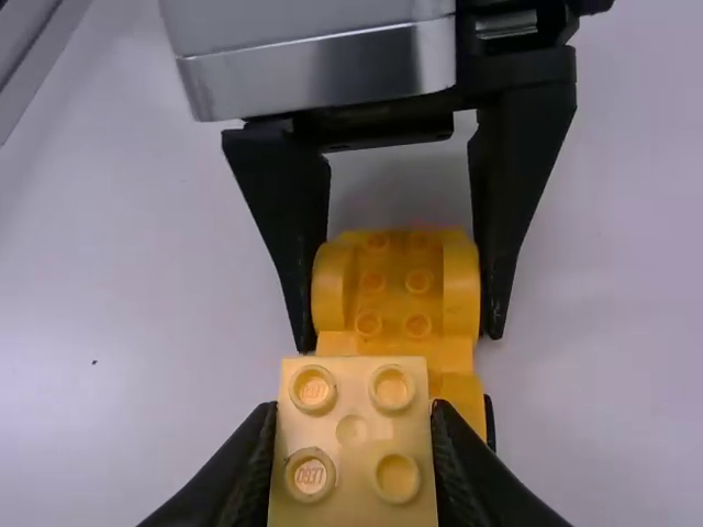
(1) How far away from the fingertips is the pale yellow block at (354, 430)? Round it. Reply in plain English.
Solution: I'd put it at 1 cm.
